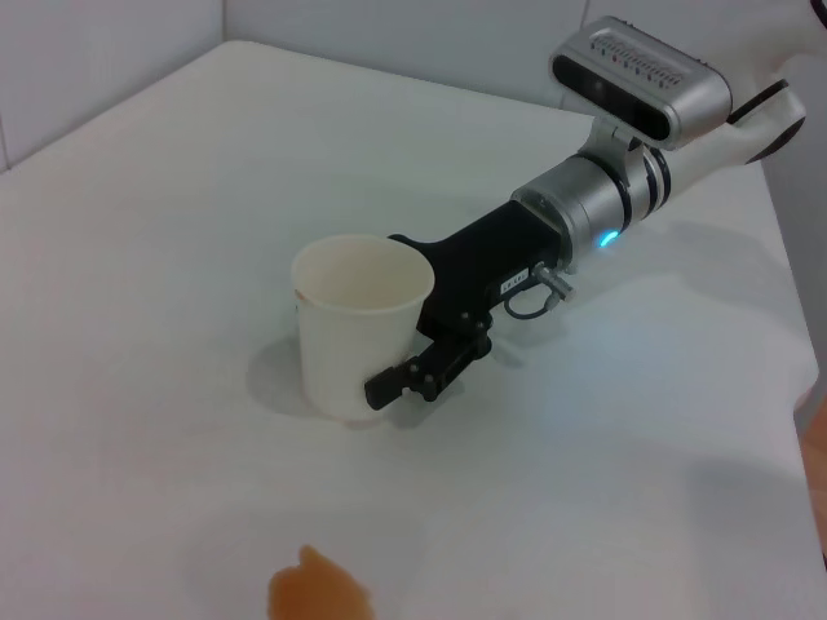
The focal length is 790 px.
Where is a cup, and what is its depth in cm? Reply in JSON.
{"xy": [363, 287], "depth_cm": 42.2}
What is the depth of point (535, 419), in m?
0.444
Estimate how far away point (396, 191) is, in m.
0.649
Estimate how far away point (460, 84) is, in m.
0.875
